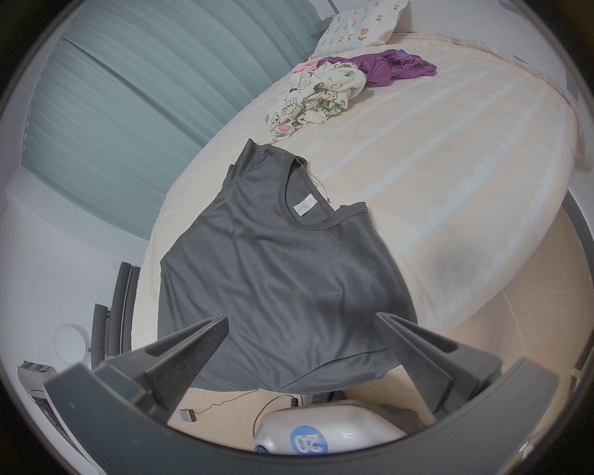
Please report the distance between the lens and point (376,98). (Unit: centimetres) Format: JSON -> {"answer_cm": 24.5}
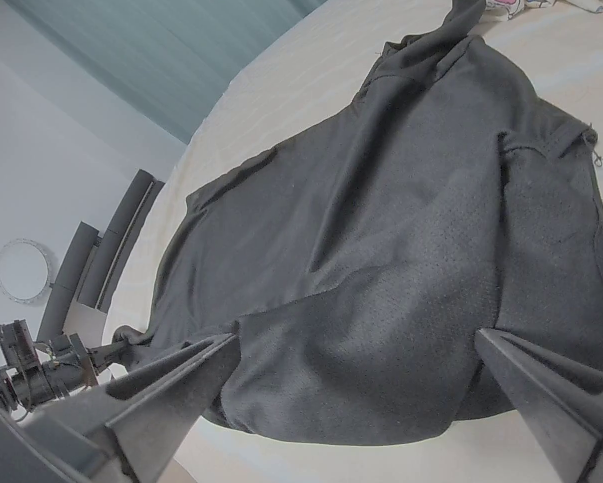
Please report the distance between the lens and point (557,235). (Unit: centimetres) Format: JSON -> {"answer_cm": 8.2}
